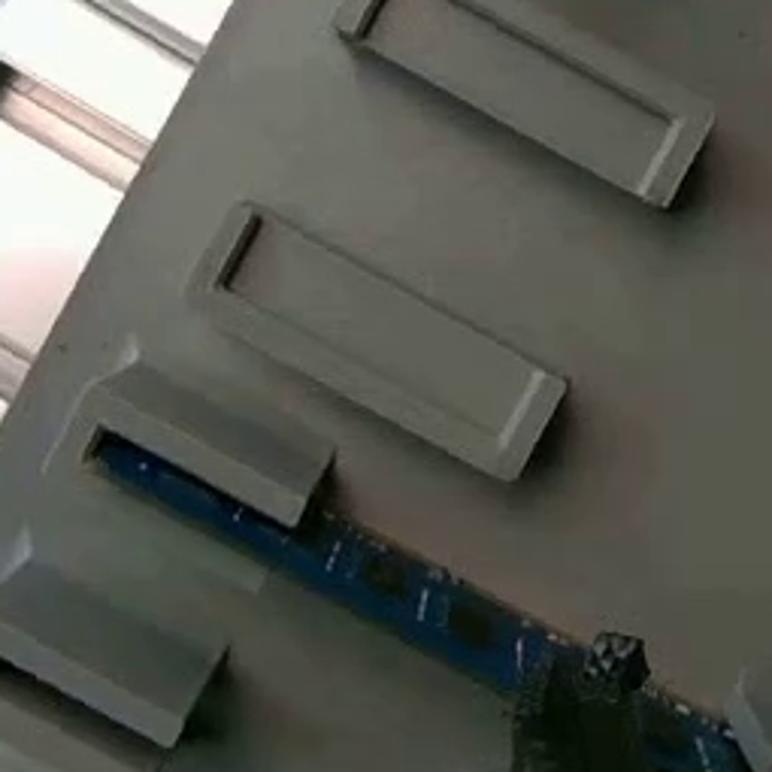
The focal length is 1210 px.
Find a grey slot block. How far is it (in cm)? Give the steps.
Location: (425, 16)
Edge pixels: (497, 119), (554, 15)
Apparent size = √((554 − 497)² + (119 − 15)²) = 119 px
True size ≈ 1.8 cm
Distance = focal length × true size ÷ apparent size = 1210 × 1.8 ÷ 119 = 18.3 cm
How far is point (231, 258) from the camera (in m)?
0.18
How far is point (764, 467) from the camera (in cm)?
19.3
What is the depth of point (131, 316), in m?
0.19
